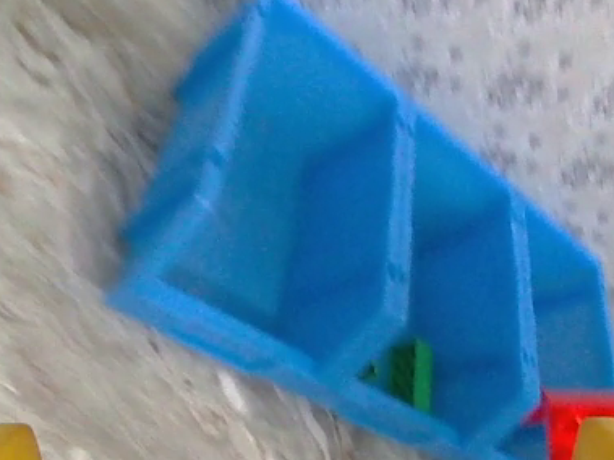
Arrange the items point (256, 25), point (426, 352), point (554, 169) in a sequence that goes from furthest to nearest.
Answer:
point (554, 169) > point (426, 352) > point (256, 25)

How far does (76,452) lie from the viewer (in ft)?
1.16

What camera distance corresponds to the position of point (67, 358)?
36.7 centimetres

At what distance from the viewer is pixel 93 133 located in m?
0.44

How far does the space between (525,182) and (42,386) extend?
467 millimetres

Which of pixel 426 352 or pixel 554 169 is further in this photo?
pixel 554 169

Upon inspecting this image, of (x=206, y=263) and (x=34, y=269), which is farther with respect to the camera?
(x=206, y=263)

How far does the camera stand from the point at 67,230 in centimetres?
39.7

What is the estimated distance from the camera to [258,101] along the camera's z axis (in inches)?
20.86

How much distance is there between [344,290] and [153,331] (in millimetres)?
130

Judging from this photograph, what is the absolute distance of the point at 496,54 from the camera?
0.53 m

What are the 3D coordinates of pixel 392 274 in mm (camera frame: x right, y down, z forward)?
(56, 29, 422)

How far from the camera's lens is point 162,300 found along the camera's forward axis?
0.36 metres

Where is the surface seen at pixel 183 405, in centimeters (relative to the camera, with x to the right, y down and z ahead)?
(-7.9, 11.3, 40.8)

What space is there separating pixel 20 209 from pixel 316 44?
242 millimetres

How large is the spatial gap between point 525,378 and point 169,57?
14.77 inches

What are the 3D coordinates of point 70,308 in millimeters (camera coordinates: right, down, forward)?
(-142, 47, 380)

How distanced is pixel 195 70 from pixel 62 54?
0.09 metres

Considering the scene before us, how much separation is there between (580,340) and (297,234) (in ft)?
1.04

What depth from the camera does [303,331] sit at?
1.472 feet

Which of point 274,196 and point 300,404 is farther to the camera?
point 274,196

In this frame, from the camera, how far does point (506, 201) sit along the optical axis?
580mm

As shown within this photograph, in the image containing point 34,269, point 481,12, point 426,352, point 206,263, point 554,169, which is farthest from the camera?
point 554,169
